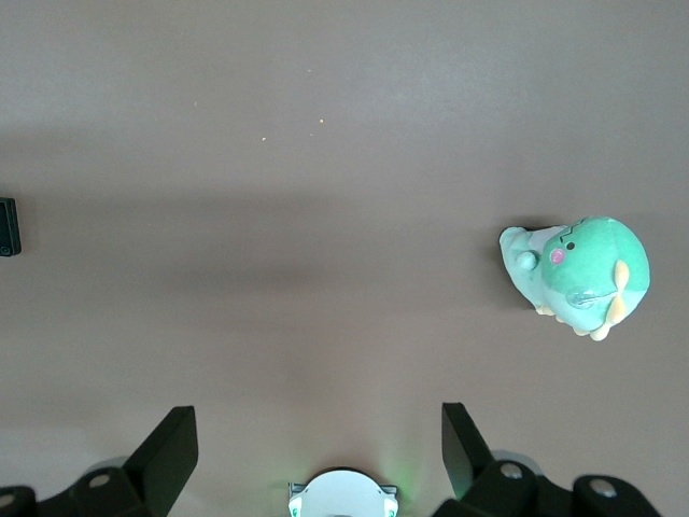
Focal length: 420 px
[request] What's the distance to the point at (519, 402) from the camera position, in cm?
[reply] around 66.7 cm
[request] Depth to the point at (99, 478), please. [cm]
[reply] around 10.3 cm
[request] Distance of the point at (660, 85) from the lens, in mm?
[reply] around 523 mm
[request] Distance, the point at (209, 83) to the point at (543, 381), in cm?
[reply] around 65.5 cm
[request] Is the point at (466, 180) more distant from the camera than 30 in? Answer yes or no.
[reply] no
